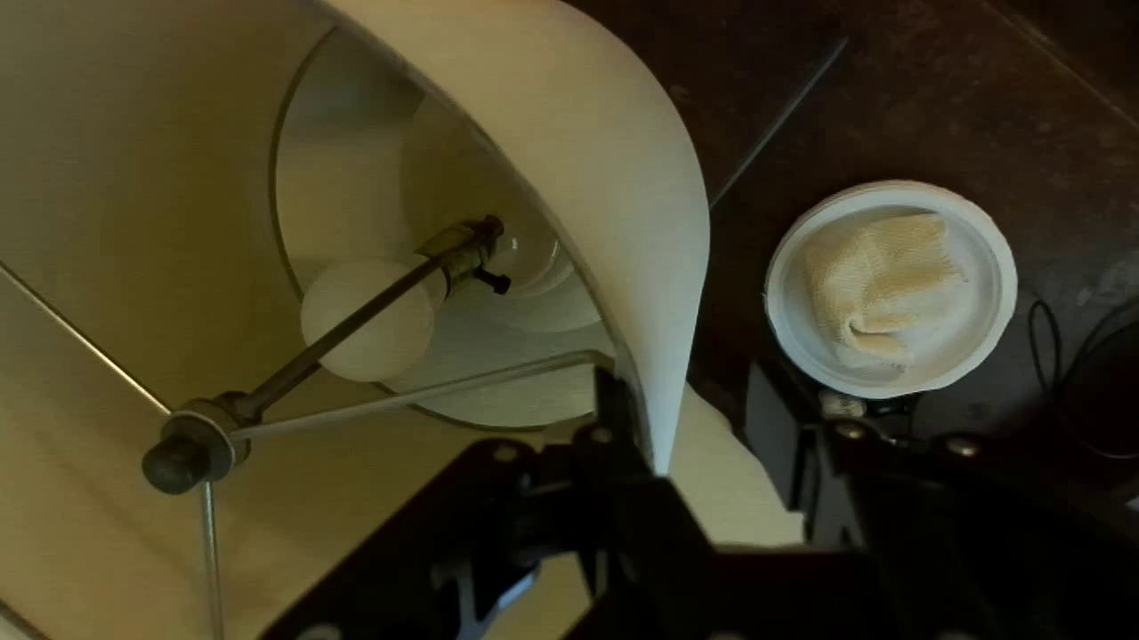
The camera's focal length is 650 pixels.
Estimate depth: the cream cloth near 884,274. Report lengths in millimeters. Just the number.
710
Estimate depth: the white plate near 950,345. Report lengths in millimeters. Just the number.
745
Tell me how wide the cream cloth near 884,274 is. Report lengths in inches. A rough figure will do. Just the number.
6
